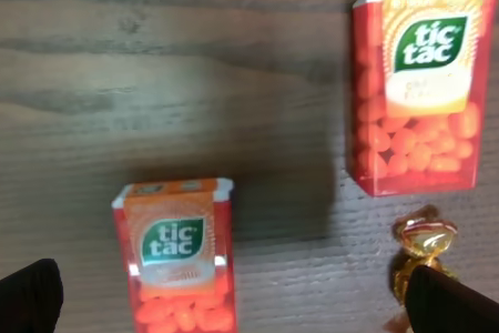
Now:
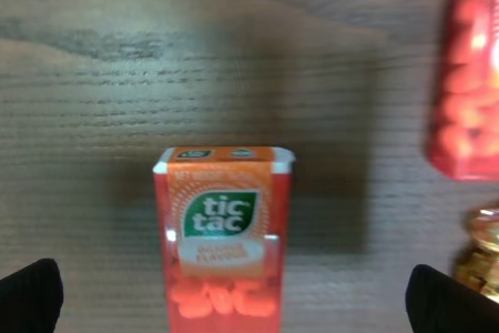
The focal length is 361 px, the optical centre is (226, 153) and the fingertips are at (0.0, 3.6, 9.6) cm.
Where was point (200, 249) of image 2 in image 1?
[159, 272]
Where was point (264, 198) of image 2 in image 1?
[210, 223]
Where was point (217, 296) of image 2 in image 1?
[180, 315]
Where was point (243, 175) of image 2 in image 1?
[189, 205]
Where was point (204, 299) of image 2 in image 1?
[168, 318]
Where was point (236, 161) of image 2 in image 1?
[183, 193]
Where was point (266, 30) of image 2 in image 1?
[202, 80]
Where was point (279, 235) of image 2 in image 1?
[227, 255]
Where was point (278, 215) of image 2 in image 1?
[224, 238]
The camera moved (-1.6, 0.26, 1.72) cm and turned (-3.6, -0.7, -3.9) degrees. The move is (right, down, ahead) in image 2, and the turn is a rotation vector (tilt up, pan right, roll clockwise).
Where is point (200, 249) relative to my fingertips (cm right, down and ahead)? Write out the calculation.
In image 1: (159, 272)
Lens distortion: small
Corrected for the turn = (159, 272) rotated by (3.6, 0.7, 3.9) degrees = (158, 243)
Parallax in x = 158 - 200 = -42 px
Pixels from centre = 158 - 226 = -68 px
Depth = (focal length * move right - pixels from centre * move ahead) / parallax = (361 * (-1.6) - (-68) * 1.72) / (-42) = (-577.6 - (-116.96)) / (-42) = -460.64 / (-42) = 11.0 cm
Right of the camera = (x - centre x) * depth / focal length = (200 - 226) * 11.0 / 361 = -0.8 cm
Down from the camera = (y - centre y) * depth / focal length = (249 - 153) * 11.0 / 361 = 2.9 cm
Offset = (right, down, depth) - fingertips = (-0.8, 2.9, 11.0) - (0.0, 3.6, 9.6) = (-0.8, -0.7, 1.4) cm
Would the fingertips close on that exact spot? maybe
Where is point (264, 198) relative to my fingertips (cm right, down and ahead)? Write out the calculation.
In image 1: (210, 223)
Lens distortion: small
Corrected for the turn = (210, 223) rotated by (3.6, 0.7, 3.9) degrees = (211, 199)
Parallax in x = 211 - 264 = -53 px
Pixels from centre = 211 - 226 = -15 px
Depth = (focal length * move right - pixels from centre * move ahead) / parallax = (361 * (-1.6) - (-15) * 1.72) / (-53) = (-577.6 - (-25.8)) / (-53) = -551.8 / (-53) = 10.4 cm
Right of the camera = (x - centre x) * depth / focal length = (264 - 226) * 10.4 / 361 = 1.1 cm
Down from the camera = (y - centre y) * depth / focal length = (198 - 153) * 10.4 / 361 = 1.3 cm
Offset = (right, down, depth) - fingertips = (1.1, 1.3, 10.4) - (0.0, 3.6, 9.6) = (1.1, -2.3, 0.8) cm
Would the fingertips close on that exact spot? no
